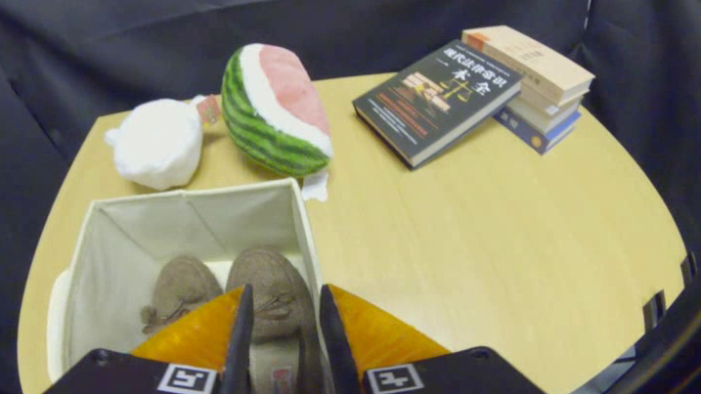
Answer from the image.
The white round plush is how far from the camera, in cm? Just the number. 38
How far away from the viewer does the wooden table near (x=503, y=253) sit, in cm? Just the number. 38
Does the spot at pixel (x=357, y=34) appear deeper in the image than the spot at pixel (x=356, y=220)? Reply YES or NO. YES
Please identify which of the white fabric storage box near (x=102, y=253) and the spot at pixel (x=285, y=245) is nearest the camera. white fabric storage box near (x=102, y=253)
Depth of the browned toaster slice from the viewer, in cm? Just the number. not in frame
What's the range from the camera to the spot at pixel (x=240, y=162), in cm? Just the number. 49
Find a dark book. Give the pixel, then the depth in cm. (x=439, y=102), 48 cm
